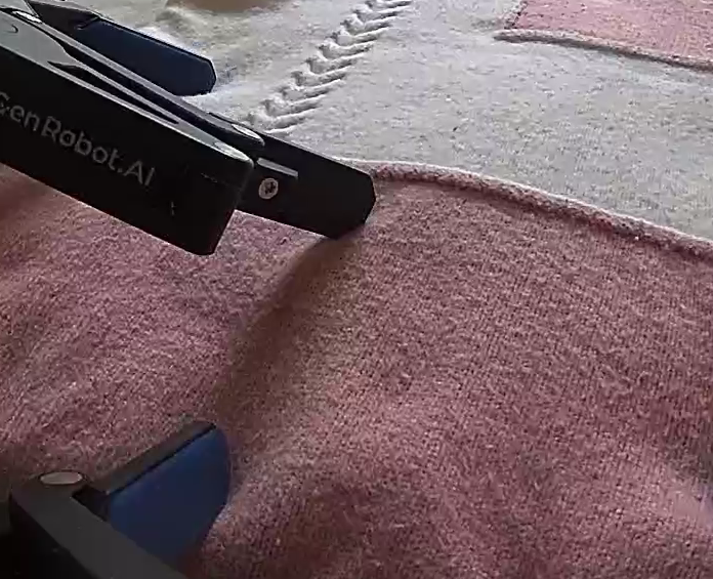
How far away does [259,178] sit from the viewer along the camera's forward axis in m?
0.170

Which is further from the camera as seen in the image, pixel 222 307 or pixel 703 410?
pixel 222 307

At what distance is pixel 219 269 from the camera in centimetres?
19.4

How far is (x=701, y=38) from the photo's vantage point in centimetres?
26.1

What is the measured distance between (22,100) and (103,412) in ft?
0.251

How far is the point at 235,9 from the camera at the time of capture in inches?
12.37

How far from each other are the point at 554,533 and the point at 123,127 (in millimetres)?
105

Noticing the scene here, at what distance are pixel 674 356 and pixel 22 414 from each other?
15.2 centimetres

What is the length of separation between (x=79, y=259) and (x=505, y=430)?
0.411 feet

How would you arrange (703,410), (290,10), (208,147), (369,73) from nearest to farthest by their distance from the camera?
(208,147)
(703,410)
(369,73)
(290,10)

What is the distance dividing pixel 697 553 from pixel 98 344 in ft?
0.465

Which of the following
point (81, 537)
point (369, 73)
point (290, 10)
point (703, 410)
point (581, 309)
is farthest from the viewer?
point (290, 10)

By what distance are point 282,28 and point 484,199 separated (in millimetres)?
142

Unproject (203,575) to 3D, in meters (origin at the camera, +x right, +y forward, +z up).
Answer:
(-0.031, 0.138, -0.055)

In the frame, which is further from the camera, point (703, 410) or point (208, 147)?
point (703, 410)

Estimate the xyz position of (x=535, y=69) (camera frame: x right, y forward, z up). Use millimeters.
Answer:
(60, 248, 75)

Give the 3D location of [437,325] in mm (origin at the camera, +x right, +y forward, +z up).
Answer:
(18, 171, -8)

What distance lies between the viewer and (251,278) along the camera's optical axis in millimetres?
189

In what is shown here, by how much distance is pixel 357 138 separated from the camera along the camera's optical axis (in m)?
0.227

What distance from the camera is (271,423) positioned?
0.523 ft

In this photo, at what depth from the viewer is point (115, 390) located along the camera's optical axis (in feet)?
0.562

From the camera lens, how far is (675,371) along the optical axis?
6.05 inches
